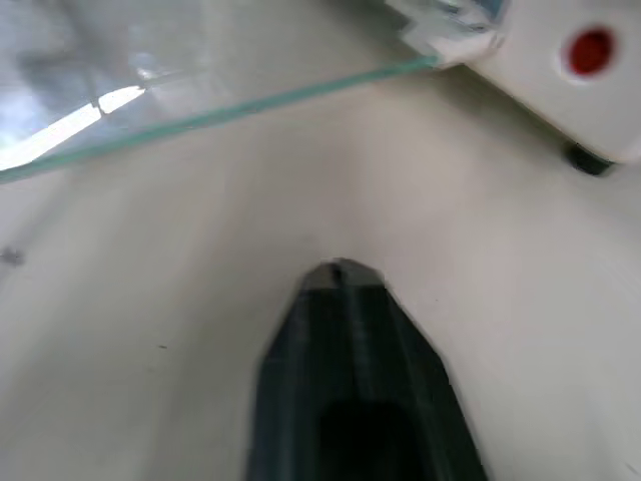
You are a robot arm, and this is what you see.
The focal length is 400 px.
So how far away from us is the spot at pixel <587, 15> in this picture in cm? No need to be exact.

Around 11cm.

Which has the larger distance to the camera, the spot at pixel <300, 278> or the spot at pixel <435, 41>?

It would be the spot at pixel <435, 41>.

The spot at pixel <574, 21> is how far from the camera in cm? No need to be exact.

The spot at pixel <574, 21> sits about 12cm away.

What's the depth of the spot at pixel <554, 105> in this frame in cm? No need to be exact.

Close to 13cm.

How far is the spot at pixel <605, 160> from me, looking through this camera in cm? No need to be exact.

About 14cm.

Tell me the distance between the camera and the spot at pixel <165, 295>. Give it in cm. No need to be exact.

10cm, roughly.

